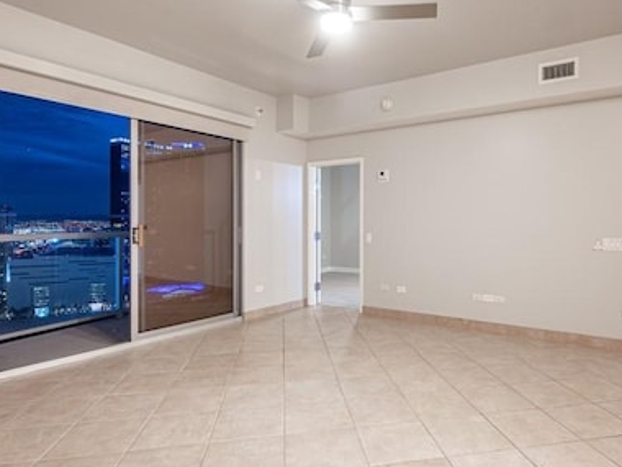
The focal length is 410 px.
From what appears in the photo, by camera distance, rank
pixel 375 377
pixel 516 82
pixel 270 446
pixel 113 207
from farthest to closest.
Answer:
1. pixel 113 207
2. pixel 516 82
3. pixel 375 377
4. pixel 270 446

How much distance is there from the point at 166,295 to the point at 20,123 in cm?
319

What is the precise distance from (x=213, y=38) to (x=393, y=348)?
3.50 meters

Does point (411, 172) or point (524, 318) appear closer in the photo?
point (524, 318)

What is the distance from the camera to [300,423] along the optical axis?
8.68ft

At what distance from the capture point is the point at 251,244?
5621 millimetres

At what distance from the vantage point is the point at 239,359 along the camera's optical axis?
4012mm

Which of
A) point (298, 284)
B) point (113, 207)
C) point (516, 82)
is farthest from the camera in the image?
point (298, 284)

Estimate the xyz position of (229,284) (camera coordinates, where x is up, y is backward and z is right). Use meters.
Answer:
(-0.66, -5.55, -0.99)

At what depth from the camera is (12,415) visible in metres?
3.02

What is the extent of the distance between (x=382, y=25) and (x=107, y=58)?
2.62 metres

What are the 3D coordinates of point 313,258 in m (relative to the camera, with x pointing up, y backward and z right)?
(-0.38, -6.42, 0.10)

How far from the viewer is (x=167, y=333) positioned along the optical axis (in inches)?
191

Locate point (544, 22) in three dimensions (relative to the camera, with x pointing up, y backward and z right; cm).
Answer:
(183, -328, 203)

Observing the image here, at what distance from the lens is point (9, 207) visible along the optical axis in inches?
158

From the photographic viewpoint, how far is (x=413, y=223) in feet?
17.3

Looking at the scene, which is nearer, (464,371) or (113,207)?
(464,371)

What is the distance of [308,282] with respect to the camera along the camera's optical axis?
6.36 meters

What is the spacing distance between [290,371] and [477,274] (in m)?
2.51

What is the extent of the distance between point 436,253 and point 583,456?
319 cm

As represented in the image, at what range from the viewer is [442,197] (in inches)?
196

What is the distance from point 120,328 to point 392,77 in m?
4.43

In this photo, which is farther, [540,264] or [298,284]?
[298,284]
